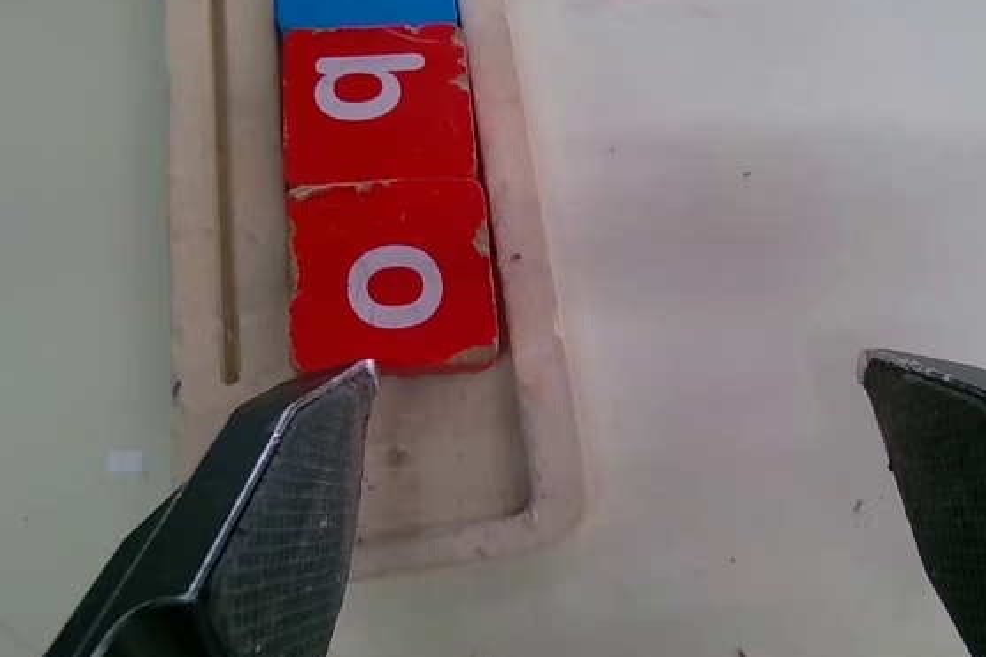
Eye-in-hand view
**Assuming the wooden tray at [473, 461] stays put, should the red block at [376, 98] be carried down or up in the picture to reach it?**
down

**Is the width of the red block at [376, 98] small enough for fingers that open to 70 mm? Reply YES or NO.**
YES

